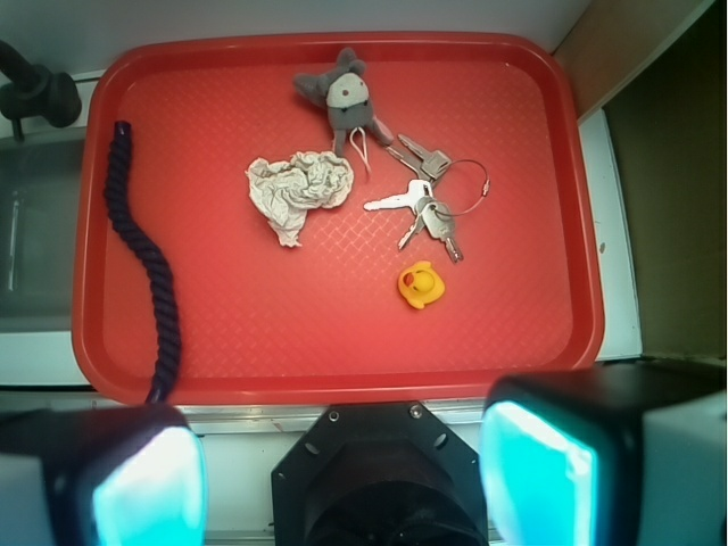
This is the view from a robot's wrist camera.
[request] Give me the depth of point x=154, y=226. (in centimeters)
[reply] ~30.0cm.
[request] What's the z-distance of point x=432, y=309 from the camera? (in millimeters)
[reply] ~297mm.
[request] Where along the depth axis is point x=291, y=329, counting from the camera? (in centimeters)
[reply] ~29.2cm.
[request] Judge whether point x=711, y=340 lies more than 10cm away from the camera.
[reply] Yes.
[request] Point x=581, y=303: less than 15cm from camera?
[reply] No.
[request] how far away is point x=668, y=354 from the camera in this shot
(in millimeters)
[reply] ~295mm.
